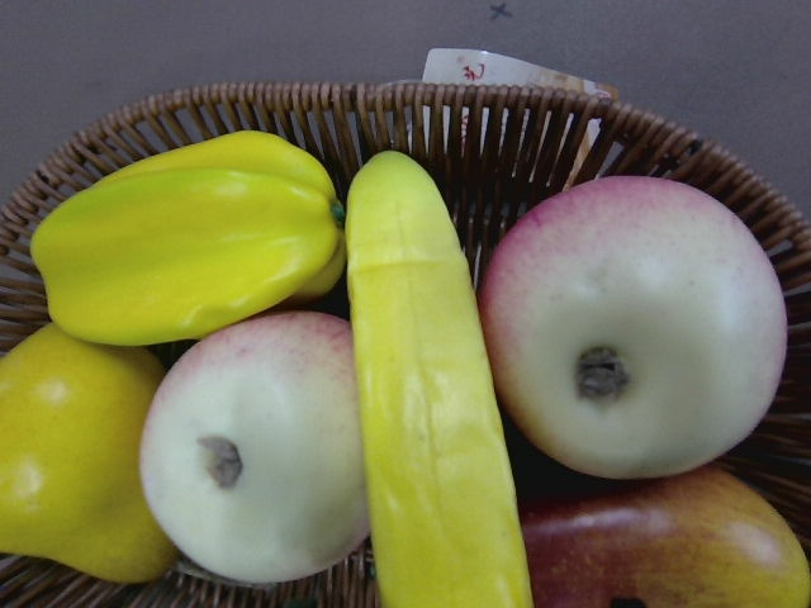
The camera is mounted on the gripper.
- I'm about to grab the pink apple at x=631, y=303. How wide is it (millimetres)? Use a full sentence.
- The real width of the pink apple at x=631, y=303 is roughly 71 mm.
